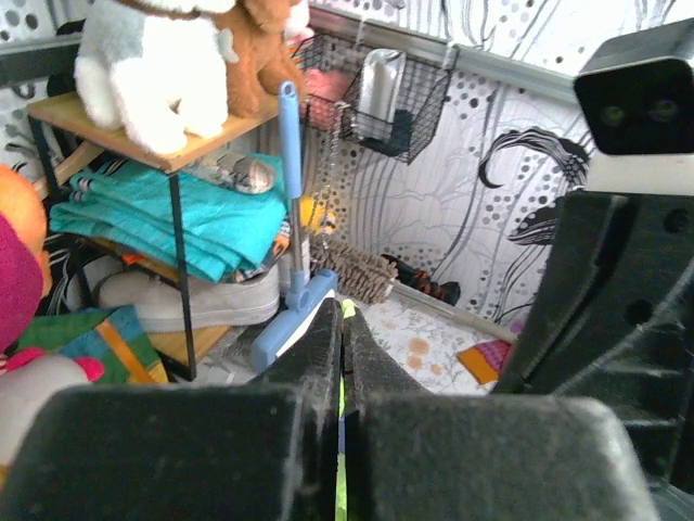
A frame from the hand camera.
Prompt: What's the camera's distance to the spot at (x=395, y=165)? A rough figure will do.
Response: Approx. 86 centimeters.

Prompt: What's the camera's distance to the spot at (x=574, y=325)? A rough figure will do.
Response: Approx. 14 centimeters.

Prompt: What's the camera's distance to the spot at (x=354, y=65)? A rough figure will do.
Response: Approx. 76 centimeters.

